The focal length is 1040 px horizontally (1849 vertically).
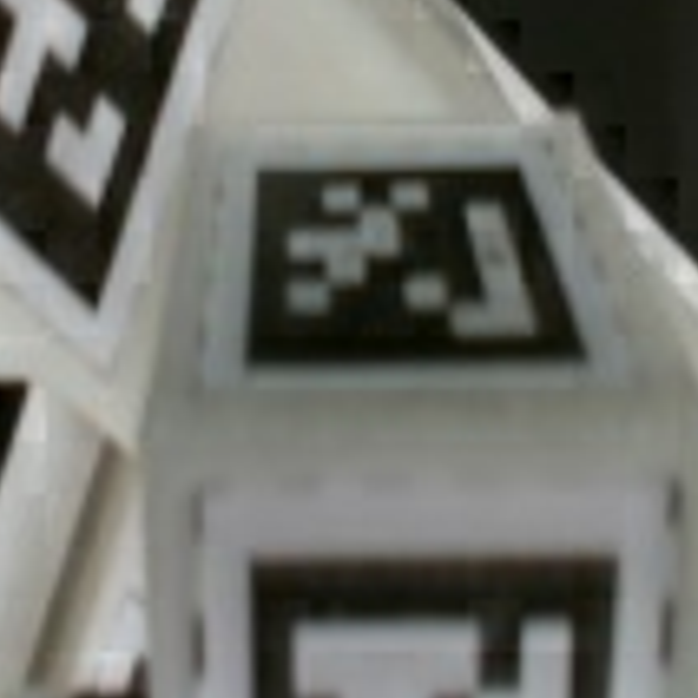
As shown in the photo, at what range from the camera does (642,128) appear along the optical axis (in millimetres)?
199

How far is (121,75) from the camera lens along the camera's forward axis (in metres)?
0.134

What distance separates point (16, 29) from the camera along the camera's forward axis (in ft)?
0.434

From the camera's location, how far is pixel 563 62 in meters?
0.195

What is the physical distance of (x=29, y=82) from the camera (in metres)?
0.133

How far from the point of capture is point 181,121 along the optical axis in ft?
0.442
